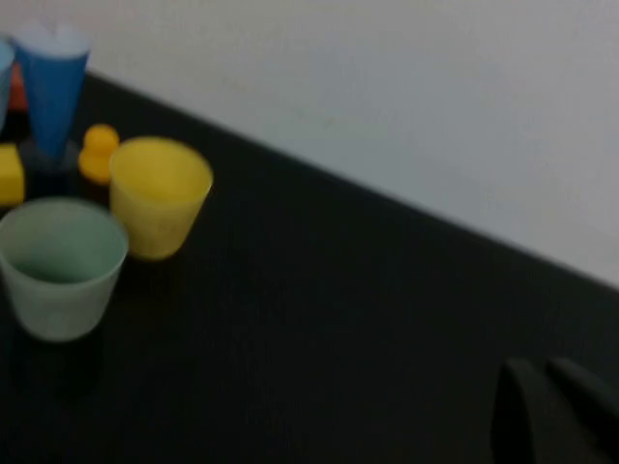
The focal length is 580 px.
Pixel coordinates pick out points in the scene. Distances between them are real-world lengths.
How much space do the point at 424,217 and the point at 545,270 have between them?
0.552 ft

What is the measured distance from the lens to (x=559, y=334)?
2.146 ft

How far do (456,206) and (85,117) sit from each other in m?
0.459

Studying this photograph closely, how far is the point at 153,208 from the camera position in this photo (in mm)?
471

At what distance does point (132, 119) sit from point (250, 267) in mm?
241

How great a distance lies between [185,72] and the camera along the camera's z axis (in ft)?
2.375

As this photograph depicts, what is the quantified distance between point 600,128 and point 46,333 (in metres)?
0.587

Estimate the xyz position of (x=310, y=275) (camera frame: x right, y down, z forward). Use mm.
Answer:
(9, 36, 578)

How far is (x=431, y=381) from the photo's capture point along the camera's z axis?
54.1 cm

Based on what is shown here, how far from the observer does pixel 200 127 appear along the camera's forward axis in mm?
691

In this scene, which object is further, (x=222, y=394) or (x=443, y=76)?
(x=443, y=76)

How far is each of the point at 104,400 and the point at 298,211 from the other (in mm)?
295

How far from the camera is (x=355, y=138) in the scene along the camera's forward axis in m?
0.726

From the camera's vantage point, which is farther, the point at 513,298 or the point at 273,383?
the point at 513,298

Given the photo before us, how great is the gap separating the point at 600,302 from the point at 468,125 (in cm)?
28.0

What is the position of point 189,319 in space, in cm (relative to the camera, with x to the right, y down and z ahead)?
(-9.4, 6.8, 49.0)

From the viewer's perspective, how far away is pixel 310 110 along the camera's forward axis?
28.19 inches

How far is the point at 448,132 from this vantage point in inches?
27.25

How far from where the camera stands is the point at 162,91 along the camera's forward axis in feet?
2.457

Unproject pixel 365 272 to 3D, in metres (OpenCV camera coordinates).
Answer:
(0.066, 0.035, 0.608)

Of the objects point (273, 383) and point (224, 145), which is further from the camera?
point (224, 145)
